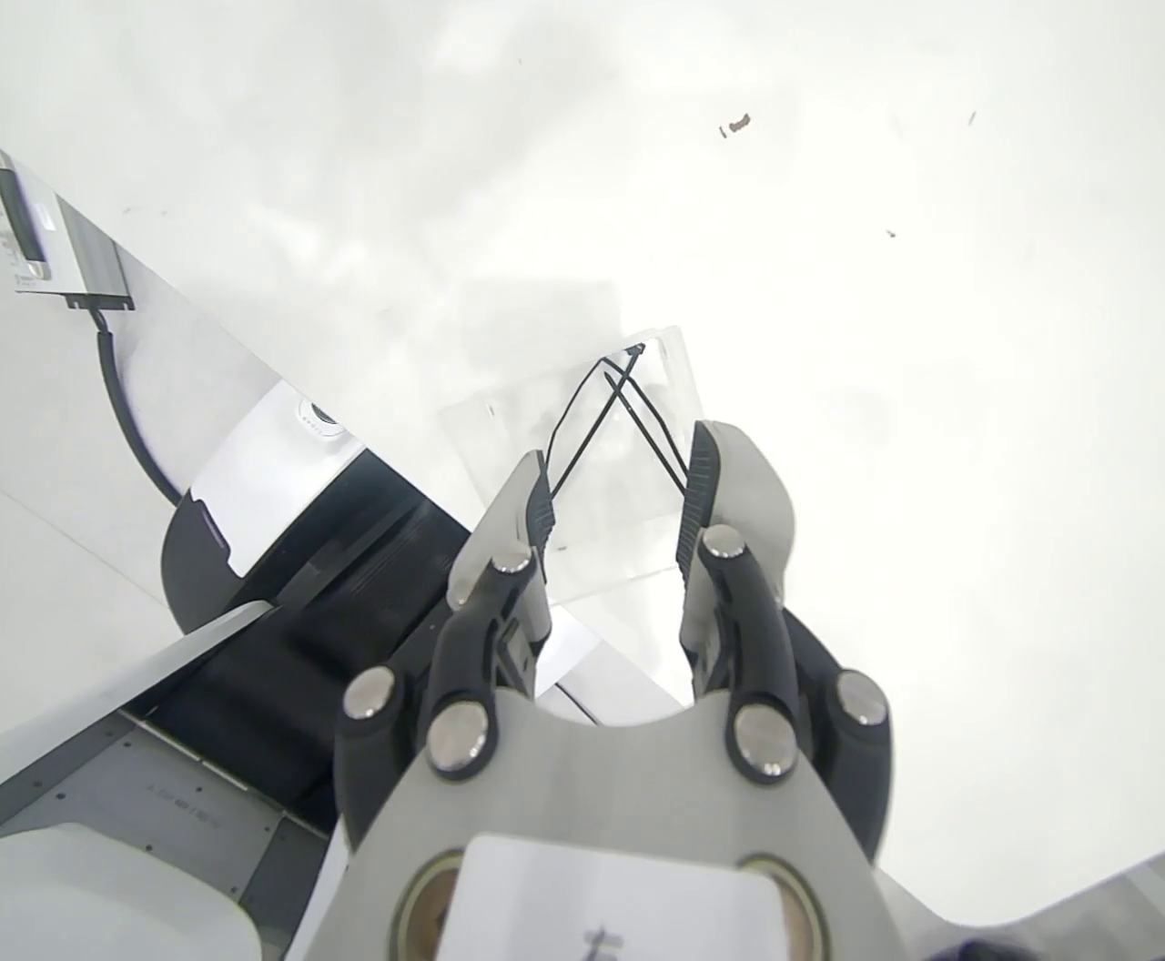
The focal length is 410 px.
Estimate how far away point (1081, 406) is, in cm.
18.8
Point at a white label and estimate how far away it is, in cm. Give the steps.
Location: (523, 899)
Endpoints: (453, 897), (779, 897)
Apparent size = 779 - 453 = 326 px
Actual size ~ 3.5 cm
Distance from the camera = focal length * actual size / apparent size = 410 * 3.5 / 326 = 4.4 cm
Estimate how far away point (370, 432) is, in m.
0.189
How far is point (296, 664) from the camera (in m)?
0.474
